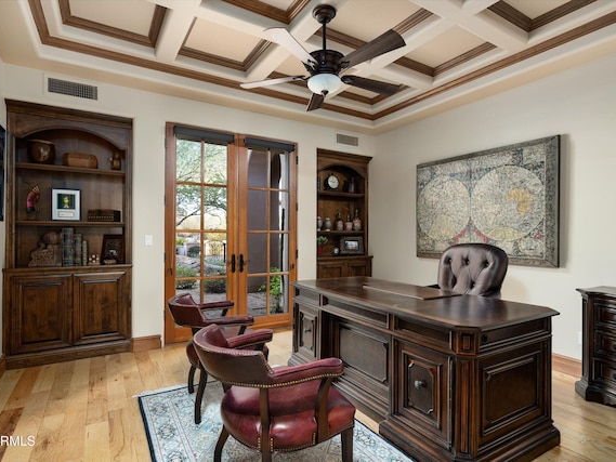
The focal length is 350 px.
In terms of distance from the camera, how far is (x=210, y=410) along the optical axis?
253cm

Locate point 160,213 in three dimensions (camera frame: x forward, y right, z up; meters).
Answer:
(4.02, -1.70, 0.20)

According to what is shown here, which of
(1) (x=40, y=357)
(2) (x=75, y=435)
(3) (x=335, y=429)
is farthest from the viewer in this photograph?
(1) (x=40, y=357)

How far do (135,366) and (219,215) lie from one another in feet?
6.22

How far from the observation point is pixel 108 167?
13.2 ft

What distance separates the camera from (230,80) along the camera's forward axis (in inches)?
158

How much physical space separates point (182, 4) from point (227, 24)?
0.38m

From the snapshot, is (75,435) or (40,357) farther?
(40,357)

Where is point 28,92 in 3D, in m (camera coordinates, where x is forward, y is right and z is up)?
(3.39, -2.72, 1.35)

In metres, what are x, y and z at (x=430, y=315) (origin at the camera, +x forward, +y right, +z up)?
(1.97, 0.68, -0.47)

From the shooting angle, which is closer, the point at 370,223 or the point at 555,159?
the point at 555,159

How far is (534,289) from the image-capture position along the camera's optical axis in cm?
365

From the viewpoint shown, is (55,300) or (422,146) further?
(422,146)

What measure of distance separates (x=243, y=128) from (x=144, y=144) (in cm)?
123

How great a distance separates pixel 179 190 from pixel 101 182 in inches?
33.6

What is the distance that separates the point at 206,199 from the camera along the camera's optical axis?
4.31 m

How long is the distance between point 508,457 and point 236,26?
3.50 m

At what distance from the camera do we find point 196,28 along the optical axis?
10.5ft

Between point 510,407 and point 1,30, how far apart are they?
448 cm

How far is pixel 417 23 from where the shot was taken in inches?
120

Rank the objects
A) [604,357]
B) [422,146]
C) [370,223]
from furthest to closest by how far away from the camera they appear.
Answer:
[370,223], [422,146], [604,357]

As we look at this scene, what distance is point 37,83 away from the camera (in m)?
3.43

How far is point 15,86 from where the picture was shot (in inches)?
131
